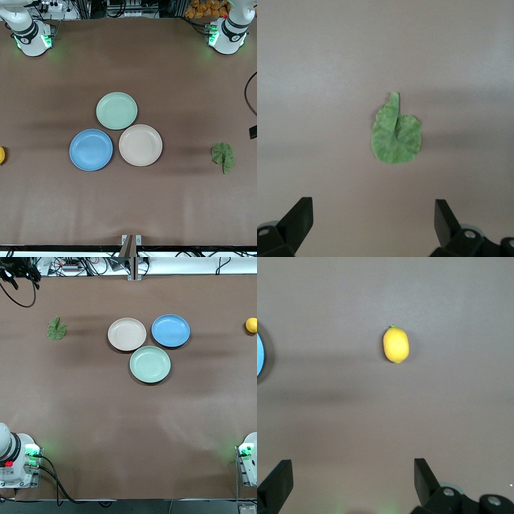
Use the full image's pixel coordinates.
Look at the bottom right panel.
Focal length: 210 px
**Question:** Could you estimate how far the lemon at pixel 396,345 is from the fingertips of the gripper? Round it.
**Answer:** Roughly 14 inches.

